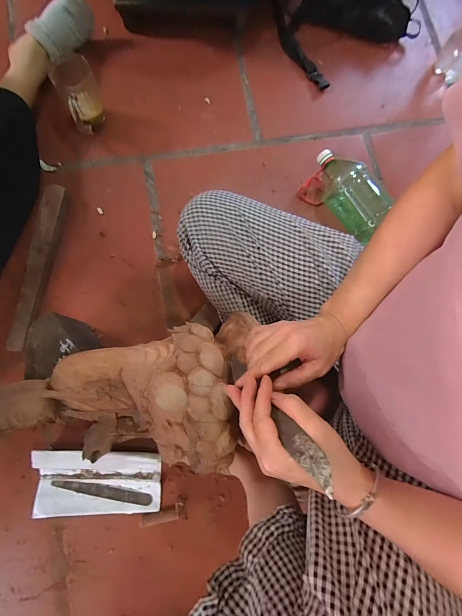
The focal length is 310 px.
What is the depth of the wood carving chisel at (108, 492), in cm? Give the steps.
Opposite edges: (51, 481), (152, 501)
True size ≈ 18.3 cm
Size in pixels = √((152 − 51)² + (501 − 481)²) = 103 px
Depth = focal length × true size / size in pixels = 310 × 18.3 / 103 = 55.1 cm
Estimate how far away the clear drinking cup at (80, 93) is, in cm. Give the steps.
Opposite edges: (61, 58), (100, 126)
True size ≈ 15.7 cm
Size in pixels = √((100 − 61)² + (126 − 58)²) = 78 px
Depth = focal length × true size / size in pixels = 310 × 15.7 / 78 = 62.4 cm
